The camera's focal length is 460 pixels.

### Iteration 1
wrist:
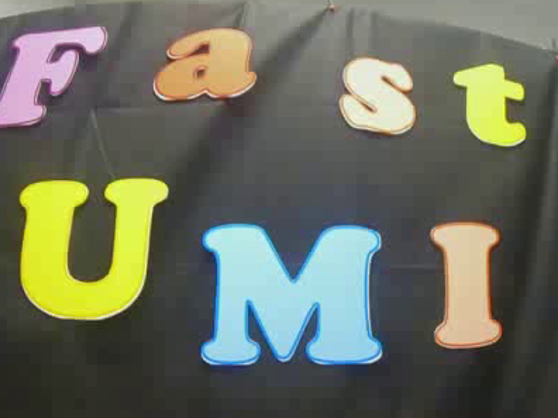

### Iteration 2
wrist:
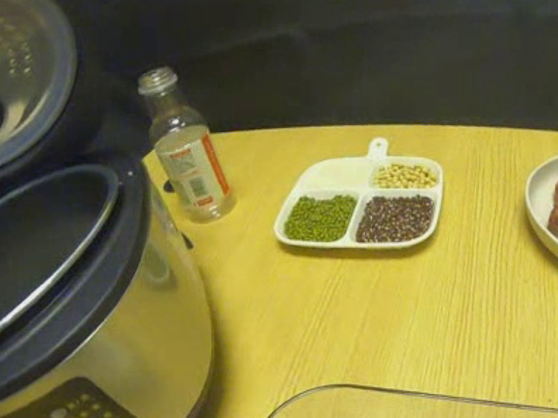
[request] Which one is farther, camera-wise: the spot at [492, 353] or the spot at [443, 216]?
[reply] spot at [443, 216]
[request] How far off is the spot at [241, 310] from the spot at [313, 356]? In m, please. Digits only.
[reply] 0.088
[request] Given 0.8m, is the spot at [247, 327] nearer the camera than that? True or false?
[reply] true
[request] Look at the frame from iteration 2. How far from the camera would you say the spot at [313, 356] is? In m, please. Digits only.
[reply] 0.313
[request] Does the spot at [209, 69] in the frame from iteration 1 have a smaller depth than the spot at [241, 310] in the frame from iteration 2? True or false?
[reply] false
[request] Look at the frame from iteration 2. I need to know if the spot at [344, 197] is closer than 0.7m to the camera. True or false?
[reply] true
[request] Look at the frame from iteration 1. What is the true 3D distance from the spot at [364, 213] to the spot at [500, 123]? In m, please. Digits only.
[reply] 0.539
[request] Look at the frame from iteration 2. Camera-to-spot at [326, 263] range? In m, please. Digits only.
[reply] 0.398
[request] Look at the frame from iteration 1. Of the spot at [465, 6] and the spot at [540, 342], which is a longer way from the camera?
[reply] spot at [465, 6]
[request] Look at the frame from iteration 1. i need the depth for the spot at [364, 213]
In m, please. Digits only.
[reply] 1.005
